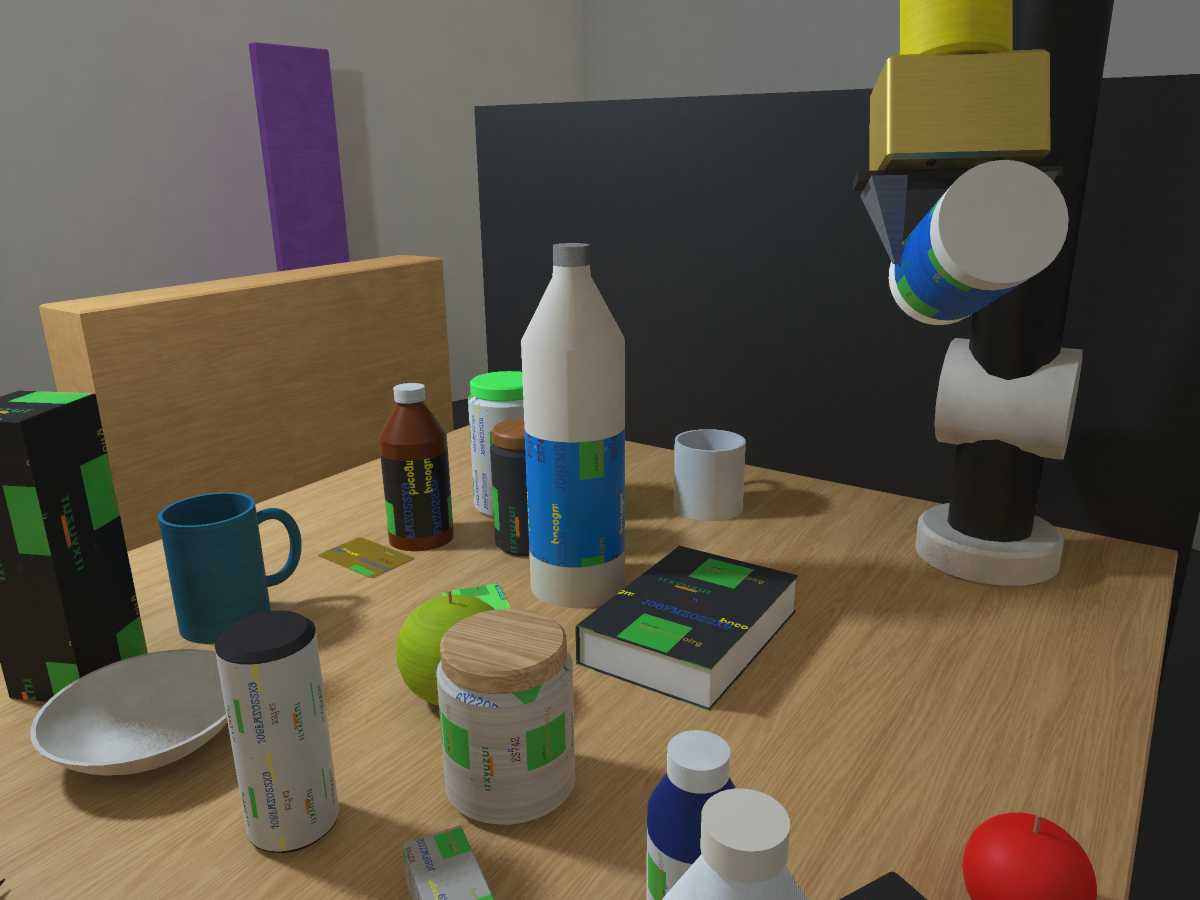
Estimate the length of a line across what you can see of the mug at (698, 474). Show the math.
Actual size: about 7.4 cm
Edges: (674, 473), (743, 476)
Size in the image = sqrt((743 - 674)^2 + (476 - 473)^2) = 69 px
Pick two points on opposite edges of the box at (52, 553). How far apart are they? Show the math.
Actual size: about 21.2 cm
Edges: (20, 391), (78, 678)
Size in the image = sqrt((78 - 20)^2 + (678 - 391)^2) = 293 px
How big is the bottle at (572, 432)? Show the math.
Actual size: about 31.4 cm
Edges: (572, 243), (572, 607)
Size in the image = 607 - 243 = 364 px
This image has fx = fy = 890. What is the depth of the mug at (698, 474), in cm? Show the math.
Distance = focal length * actual size / size in the image = 890 * 7.4 / 69 = 95.4 cm
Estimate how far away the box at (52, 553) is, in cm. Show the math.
Distance = focal length * actual size / size in the image = 890 * 21.2 / 293 = 64.4 cm
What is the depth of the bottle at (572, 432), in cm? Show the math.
Distance = focal length * actual size / size in the image = 890 * 31.4 / 364 = 76.8 cm
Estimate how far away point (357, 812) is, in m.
0.547
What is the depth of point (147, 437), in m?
1.539
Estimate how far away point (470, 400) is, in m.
0.951
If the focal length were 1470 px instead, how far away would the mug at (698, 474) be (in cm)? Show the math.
Distance = focal length * actual size / size in the image = 1470 * 7.4 / 69 = 157.7 cm
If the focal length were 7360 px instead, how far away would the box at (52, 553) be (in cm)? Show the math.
Distance = focal length * actual size / size in the image = 7360 * 21.2 / 293 = 532.5 cm
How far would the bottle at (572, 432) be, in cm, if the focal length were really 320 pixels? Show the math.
Distance = focal length * actual size / size in the image = 320 * 31.4 / 364 = 27.6 cm
